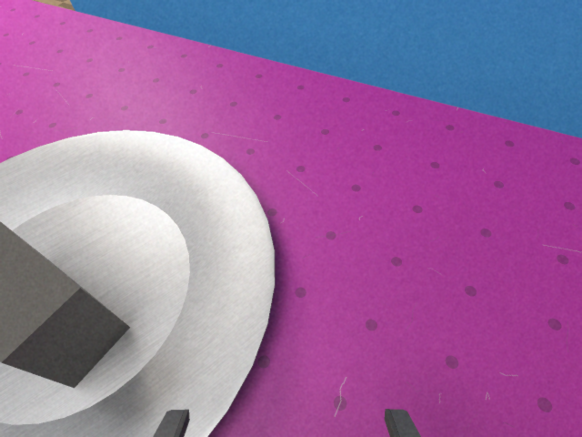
1. What's the distance from my viewpoint to the spot at pixel (401, 19)?
1) 39 centimetres
2) 7 centimetres
3) 12 centimetres
4) 22 centimetres
1)
2. Estimate the camera's range to the block @ (49, 317).
1) 16 centimetres
2) 23 centimetres
3) 33 centimetres
4) 11 centimetres
1)
3. Need depth of the plate @ (150, 269) from the camera.
1) 50 centimetres
2) 23 centimetres
2)
4. How far from the camera would you say the spot at pixel (278, 24) is?
1) 100 centimetres
2) 217 centimetres
3) 47 centimetres
4) 468 centimetres
3)
